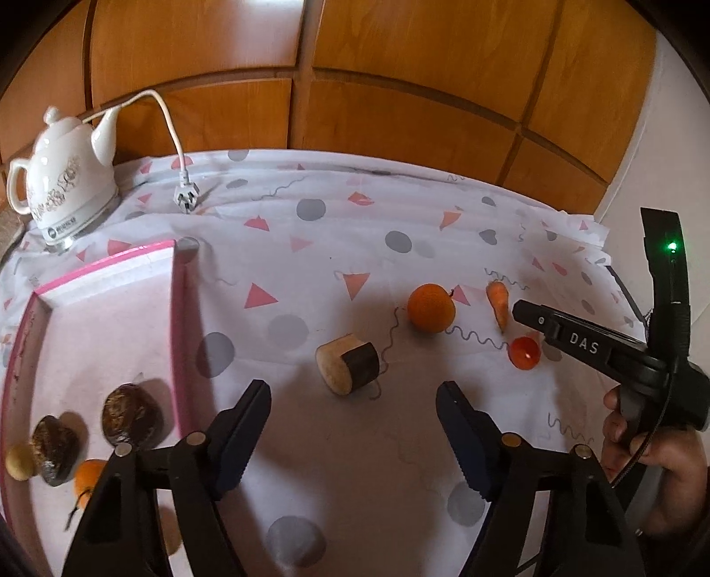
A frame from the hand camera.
is the pink tray at [178, 329] further away than 4.4 inches from cam
Answer yes or no.

Yes.

What is the Euclidean distance between the pink tray at [178, 329] and the spot at [302, 225]?

6.6 inches.

distance from the spot at [377, 127] to the spot at [156, 149]?

14.0 inches.

what depth is the spot at [558, 189] at

16.9 inches.

